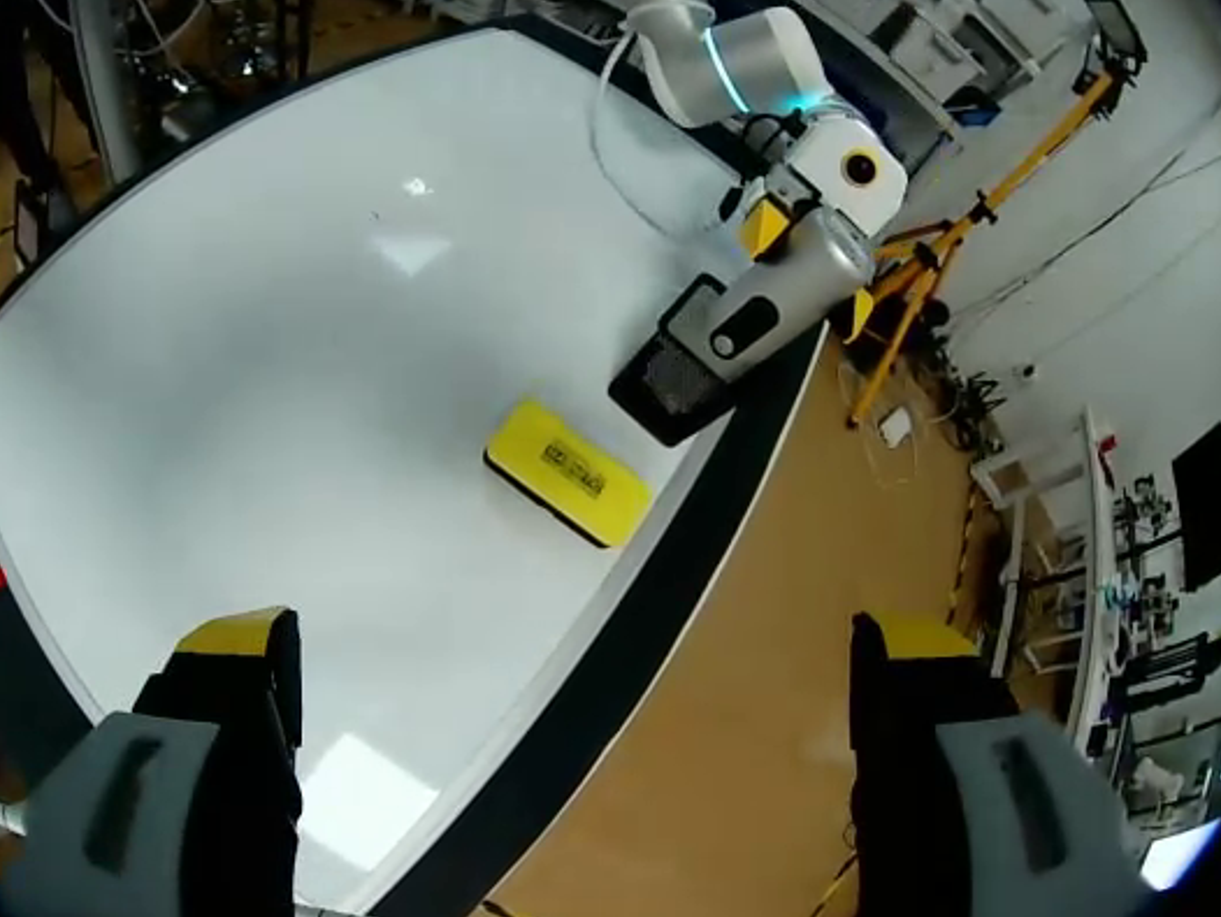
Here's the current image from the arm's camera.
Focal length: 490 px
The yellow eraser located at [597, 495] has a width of 2 in.
